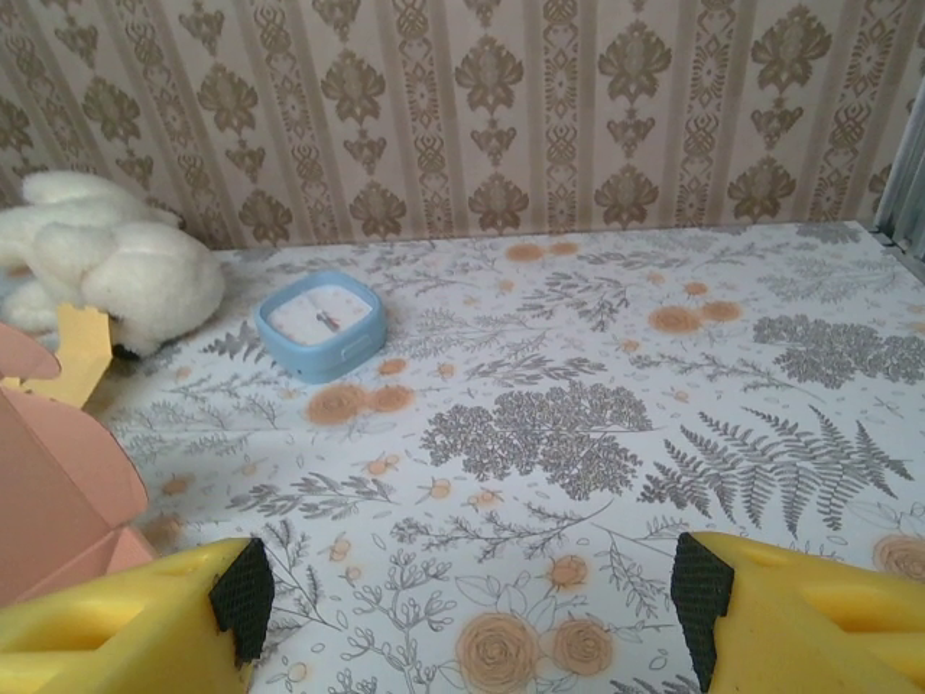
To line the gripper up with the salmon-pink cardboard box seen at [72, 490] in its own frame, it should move 18.9 cm to the left and 10.4 cm down.
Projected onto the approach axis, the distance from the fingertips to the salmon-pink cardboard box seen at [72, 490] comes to 14.6 cm.
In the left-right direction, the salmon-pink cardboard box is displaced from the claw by 18.9 cm to the left.
